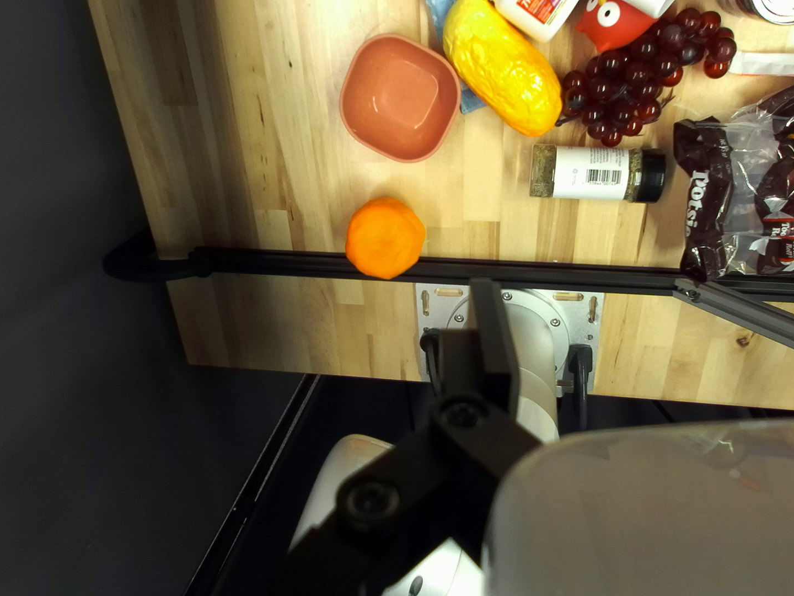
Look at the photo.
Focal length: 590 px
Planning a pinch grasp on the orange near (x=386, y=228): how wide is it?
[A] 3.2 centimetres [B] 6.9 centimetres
[B] 6.9 centimetres
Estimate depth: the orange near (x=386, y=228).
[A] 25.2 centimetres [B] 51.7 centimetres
[B] 51.7 centimetres
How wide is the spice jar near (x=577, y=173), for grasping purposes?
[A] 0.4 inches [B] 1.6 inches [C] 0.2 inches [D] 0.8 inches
[B] 1.6 inches
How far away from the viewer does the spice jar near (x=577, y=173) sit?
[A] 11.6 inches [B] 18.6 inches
[B] 18.6 inches
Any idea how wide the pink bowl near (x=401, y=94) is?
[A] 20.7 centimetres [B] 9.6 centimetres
[B] 9.6 centimetres
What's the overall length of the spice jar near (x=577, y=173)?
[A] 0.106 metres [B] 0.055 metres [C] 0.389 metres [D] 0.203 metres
[A] 0.106 metres
